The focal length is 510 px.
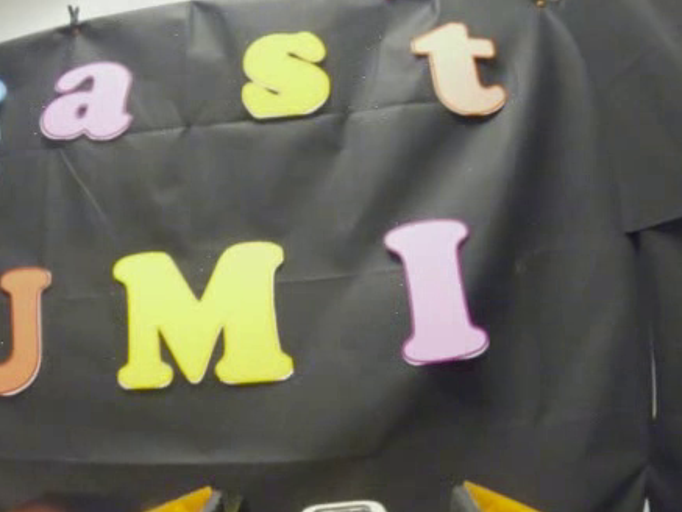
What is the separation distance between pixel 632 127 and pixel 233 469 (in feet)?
3.698

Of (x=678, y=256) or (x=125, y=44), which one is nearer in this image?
(x=678, y=256)

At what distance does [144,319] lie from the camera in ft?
3.037

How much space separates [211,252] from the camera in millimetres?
968

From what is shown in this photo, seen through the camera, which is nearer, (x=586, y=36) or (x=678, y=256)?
(x=678, y=256)

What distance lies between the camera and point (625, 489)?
2.778 ft

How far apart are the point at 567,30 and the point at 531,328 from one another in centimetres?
85.0

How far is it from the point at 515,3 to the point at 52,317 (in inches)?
55.15

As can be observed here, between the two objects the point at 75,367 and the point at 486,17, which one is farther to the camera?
the point at 486,17

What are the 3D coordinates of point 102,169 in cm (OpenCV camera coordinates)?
(-51.5, -22.4, 99.5)

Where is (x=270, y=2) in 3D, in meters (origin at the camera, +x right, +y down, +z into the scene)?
(-0.166, -0.725, 1.105)

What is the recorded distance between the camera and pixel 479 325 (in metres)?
0.942

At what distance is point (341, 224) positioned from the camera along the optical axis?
0.985 metres

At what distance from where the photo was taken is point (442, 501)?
2.811ft

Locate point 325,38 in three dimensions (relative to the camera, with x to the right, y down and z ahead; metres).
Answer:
(-0.031, -0.585, 1.087)

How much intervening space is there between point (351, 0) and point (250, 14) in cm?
25.3

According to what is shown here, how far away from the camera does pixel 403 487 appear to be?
2.833 feet

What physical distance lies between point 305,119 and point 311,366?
57.4 cm

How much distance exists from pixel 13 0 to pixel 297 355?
1457 mm

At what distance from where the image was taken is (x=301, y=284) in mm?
957

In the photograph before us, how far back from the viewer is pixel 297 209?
0.996m
